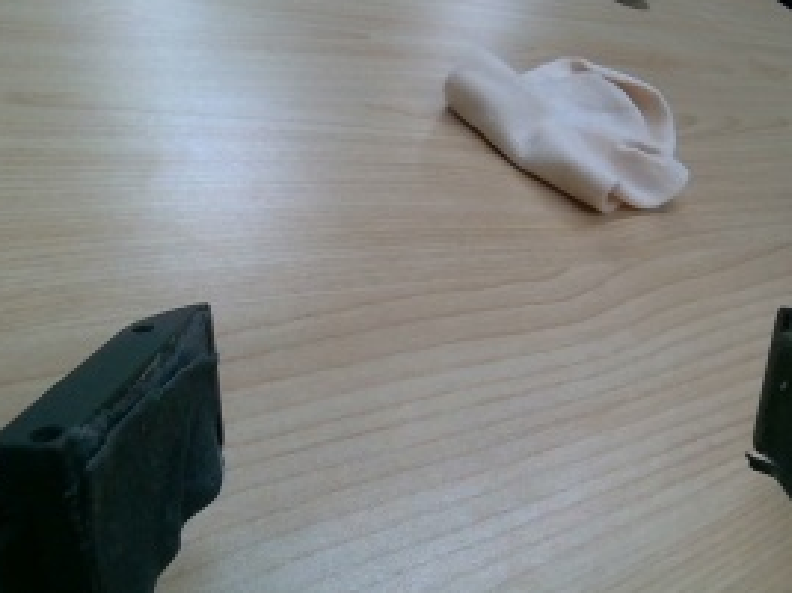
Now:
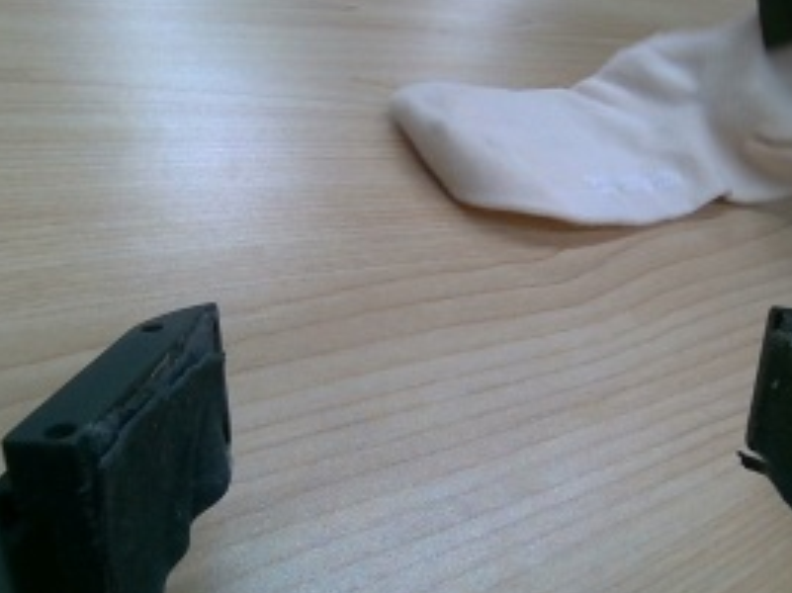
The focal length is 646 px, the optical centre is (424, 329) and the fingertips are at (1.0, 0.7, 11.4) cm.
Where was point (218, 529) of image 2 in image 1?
[247, 527]
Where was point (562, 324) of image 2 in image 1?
[566, 340]
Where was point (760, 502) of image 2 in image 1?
[753, 510]
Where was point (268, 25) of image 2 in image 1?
[286, 52]
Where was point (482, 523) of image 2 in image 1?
[490, 525]
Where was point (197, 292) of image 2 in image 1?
[224, 306]
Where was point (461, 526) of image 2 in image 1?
[471, 528]
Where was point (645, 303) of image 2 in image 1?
[645, 321]
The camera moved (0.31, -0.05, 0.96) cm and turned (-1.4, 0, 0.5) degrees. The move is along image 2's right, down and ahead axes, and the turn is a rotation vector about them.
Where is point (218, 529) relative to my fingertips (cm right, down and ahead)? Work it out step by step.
Match in image 1: (247, 527)
Lens distortion: small
Without the rotation = (247, 527) rotated by (1.4, 0, -0.5) degrees = (250, 511)
Parallax in x = 250 - 218 = 32 px
Pixels from centre = 250 - 424 = -174 px
Depth = (focal length * move right - pixels from centre * move ahead) / parallax = (646 * 0.31 - (-174) * 0.96) / 32 = (200.26 - (-167.04)) / 32 = 367.3 / 32 = 11.5 cm
Right of the camera = (x - centre x) * depth / focal length = (218 - 424) * 11.5 / 646 = -3.7 cm
Down from the camera = (y - centre y) * depth / focal length = (529 - 329) * 11.5 / 646 = 3.6 cm
Offset = (right, down, depth) - fingertips = (-3.7, 3.6, 11.5) - (1.0, 0.7, 11.4) = (-4.7, 2.9, 0.1) cm
Between the fingers? no
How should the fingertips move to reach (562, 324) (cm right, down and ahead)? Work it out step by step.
Match in image 1: (566, 340)
Lens distortion: small
Without the rotation = (566, 340) rotated by (1.4, 0, -0.5) degrees = (566, 323)
Parallax in x = 566 - 562 = 4 px, too small to triangulate
Depth: about 17.6 cm
Right of the camera = (x - centre x) * depth / focal length = (562 - 424) * 17.6 / 646 = 3.8 cm
Down from the camera = (y - centre y) * depth / focal length = (324 - 329) * 17.6 / 646 = -0.1 cm
Offset = (right, down, depth) - fingertips = (3.8, -0.1, 17.6) - (1.0, 0.7, 11.4) = (2.8, -0.8, 6.2) cm
Between the fingers? no
